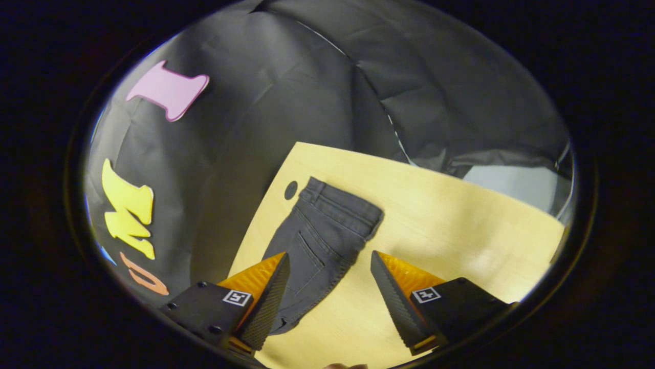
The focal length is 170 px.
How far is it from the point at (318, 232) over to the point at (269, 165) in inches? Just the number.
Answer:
14.4
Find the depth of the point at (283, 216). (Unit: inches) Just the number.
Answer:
15.5
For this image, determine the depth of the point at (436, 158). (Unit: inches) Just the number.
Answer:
27.7
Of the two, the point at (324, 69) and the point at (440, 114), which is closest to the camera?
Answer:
point at (324, 69)
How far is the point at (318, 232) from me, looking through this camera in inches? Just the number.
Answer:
10.0
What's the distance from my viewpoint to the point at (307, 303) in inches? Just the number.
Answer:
8.0
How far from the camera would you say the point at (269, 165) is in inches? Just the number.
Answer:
20.6
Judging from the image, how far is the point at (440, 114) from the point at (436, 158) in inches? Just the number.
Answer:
10.9
